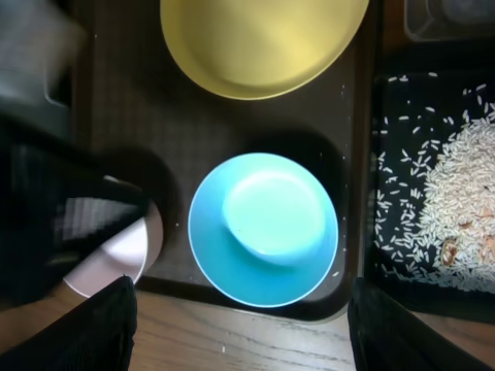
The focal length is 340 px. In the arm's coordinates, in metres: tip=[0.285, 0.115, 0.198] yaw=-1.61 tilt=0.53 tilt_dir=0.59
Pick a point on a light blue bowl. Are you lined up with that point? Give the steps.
Light blue bowl: at (263, 221)
Spot straight below the gripper: (317, 224)
Gap right in the picture ≈ -0.048 m
Gap up in the picture ≈ 0.001 m
Picture right, in the arm's axes = (cos(yaw), sin(yaw)) = (cos(-1.61), sin(-1.61)) = (-0.039, -0.999)
Picture up, in the arm's axes = (-sin(yaw), cos(yaw)) = (0.999, -0.039)
Move = gap right * picture right + gap up * picture up = -0.048 * (-0.039, -0.999) + 0.001 * (0.999, -0.039) = (0.003, 0.048) m
Goal = tip + move = (0.285, 0.115) + (0.003, 0.048) = (0.288, 0.163) m
Distance to move = sqrt(0.003^2 + 0.048^2) = 0.048 m
Lined up (within 0.02 m)? 0.048 >= 0.02, so no
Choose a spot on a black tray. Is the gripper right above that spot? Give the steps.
Black tray: at (466, 63)
Spot straight below the gripper: (317, 224)
Gap right in the picture ≈ 0.109 m
Gap up in the picture ≈ 0.125 m
Picture right, in the arm's axes = (cos(yaw), sin(yaw)) = (cos(-1.61), sin(-1.61)) = (-0.039, -0.999)
Picture up, in the arm's axes = (-sin(yaw), cos(yaw)) = (0.999, -0.039)
Move = gap right * picture right + gap up * picture up = 0.109 * (-0.039, -0.999) + 0.125 * (0.999, -0.039) = (0.121, -0.114) m
Goal = tip + move = (0.285, 0.115) + (0.121, -0.114) = (0.406, 0.001) m
Distance to move = sqrt(0.121^2 + (-0.114)^2) = 0.166 m
Lined up (within 0.02 m)? 0.166 >= 0.02, so no
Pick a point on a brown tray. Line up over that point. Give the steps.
Brown tray: at (162, 129)
Spot straight below the gripper: (317, 224)
Gap right in the picture ≈ -0.154 m
Gap up in the picture ≈ 0.088 m
Picture right, in the arm's axes = (cos(yaw), sin(yaw)) = (cos(-1.61), sin(-1.61)) = (-0.039, -0.999)
Picture up, in the arm's axes = (-sin(yaw), cos(yaw)) = (0.999, -0.039)
Move = gap right * picture right + gap up * picture up = -0.154 * (-0.039, -0.999) + 0.088 * (0.999, -0.039) = (0.094, 0.150) m
Goal = tip + move = (0.285, 0.115) + (0.094, 0.150) = (0.379, 0.265) m
Distance to move = sqrt(0.094^2 + 0.150^2) = 0.177 m
Lined up already (within 0.02 m)? 0.177 >= 0.02, so no
